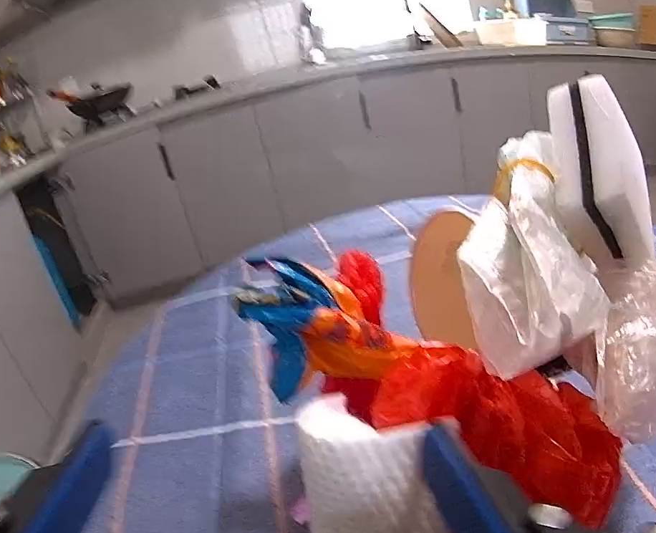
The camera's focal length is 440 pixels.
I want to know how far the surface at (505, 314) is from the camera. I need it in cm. 10.4 centimetres
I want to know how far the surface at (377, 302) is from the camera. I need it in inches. 7.6 inches
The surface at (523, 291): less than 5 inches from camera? yes
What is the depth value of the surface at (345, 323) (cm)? 15.9 centimetres
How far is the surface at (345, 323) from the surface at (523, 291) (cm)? 7.2 centimetres
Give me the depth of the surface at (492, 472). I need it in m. 0.083 metres
